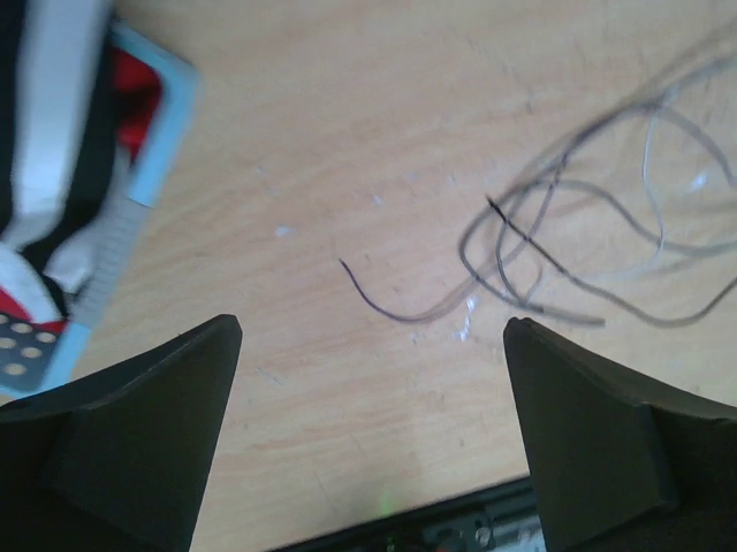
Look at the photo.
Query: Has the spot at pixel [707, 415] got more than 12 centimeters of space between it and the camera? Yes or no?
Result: no
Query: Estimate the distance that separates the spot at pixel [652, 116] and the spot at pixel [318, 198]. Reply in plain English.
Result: The 3D distance between the spot at pixel [652, 116] and the spot at pixel [318, 198] comes to 23.0 centimeters.
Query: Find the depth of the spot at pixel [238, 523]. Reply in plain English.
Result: The distance between the lens and the spot at pixel [238, 523] is 43.9 centimeters.
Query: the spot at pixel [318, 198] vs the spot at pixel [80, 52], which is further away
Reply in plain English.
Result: As for the spot at pixel [318, 198] and the spot at pixel [80, 52], the farther away is the spot at pixel [318, 198].
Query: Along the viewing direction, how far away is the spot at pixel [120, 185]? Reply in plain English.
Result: The spot at pixel [120, 185] has a depth from the camera of 21.6 centimeters.
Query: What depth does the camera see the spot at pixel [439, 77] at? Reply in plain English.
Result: The camera sees the spot at pixel [439, 77] at a depth of 27.8 centimeters.
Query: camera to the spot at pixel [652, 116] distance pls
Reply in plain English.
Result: The distance from the camera to the spot at pixel [652, 116] is 29.8 centimeters.
